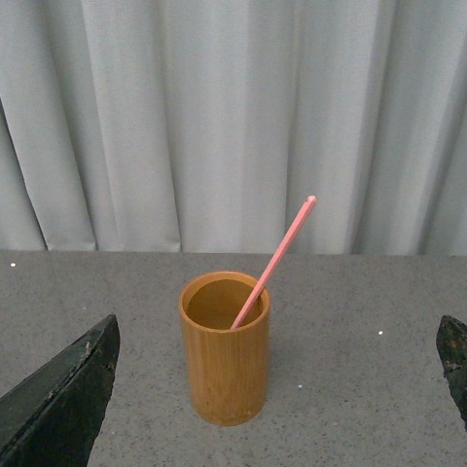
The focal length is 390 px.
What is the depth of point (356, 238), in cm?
68.5
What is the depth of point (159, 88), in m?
0.515
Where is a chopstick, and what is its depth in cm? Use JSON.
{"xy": [273, 263], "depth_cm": 34.3}
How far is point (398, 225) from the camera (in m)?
0.640
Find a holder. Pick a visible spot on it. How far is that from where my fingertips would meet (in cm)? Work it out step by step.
Where the fingertips would meet: pixel (268, 325), depth ≈ 10.0 cm
Holder: pixel (226, 362), depth ≈ 33.2 cm
Forward = object depth − fingertip depth = 33.2 − 10.0 = 23.2 cm
Right of the fingertips ≈ -1.8 cm
Down from the fingertips ≈ 8.4 cm
Total distance = √(forward² + right² + down²) = √(23.2² + (-1.8)² + 8.4²) = 24.7 cm
